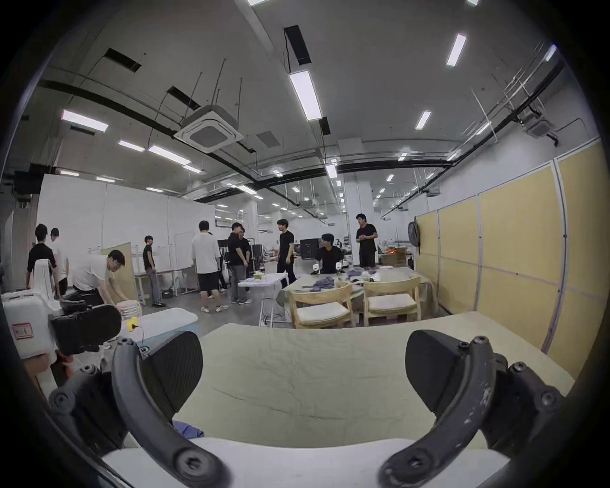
Which is at a greater distance from the camera, the spot at 329,363 or the spot at 415,106? spot at 415,106
Compare the depth of the spot at 432,286 and the spot at 341,277; which is closer to the camera? spot at 432,286
Could you estimate how far the spot at 301,222 is from the camera, in m? Just the number. 8.82
How far does the camera sit from the spot at 161,152, in m? Just the number. 2.88
